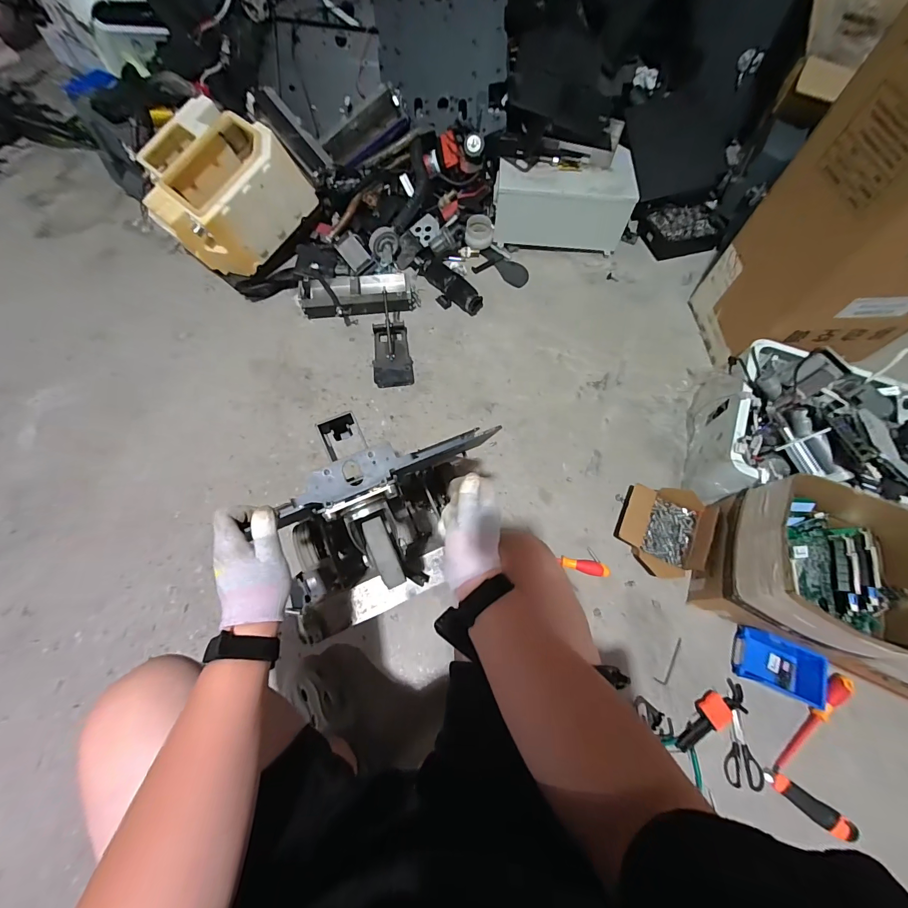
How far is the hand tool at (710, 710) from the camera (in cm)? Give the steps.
Opposite edges: (674, 739), (743, 696)
Actual size across the line of sight ≈ 16.4 cm
Apparent size = √((743 - 674)² + (739 - 696)²) = 81 px
Focal length ≈ 380 px
Depth = focal length × actual size / apparent size = 380 × 16.4 / 81 = 76.9 cm
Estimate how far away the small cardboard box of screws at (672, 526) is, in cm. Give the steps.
Opposite edges: (618, 517), (711, 546)
Actual size across the line of sight ≈ 22.7 cm
Apparent size = √((711 - 618)² + (546 - 517)²) = 97 px
Depth = focal length × actual size / apparent size = 380 × 22.7 / 97 = 88.9 cm
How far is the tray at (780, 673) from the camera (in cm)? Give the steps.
Opposite edges: (732, 646), (827, 687)
Actual size across the line of sight ≈ 21.5 cm
Apparent size = √((827 - 732)² + (687 - 646)²) = 103 px
Depth = focal length × actual size / apparent size = 380 × 21.5 / 103 = 79.3 cm
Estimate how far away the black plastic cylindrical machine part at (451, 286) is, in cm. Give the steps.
Opposite edges: (424, 264), (476, 314)
Actual size across the line of sight ≈ 23.1 cm
Apparent size = √((476 - 424)² + (314 - 264)²) = 72 px
Depth = focal length × actual size / apparent size = 380 × 23.1 / 72 = 121.9 cm
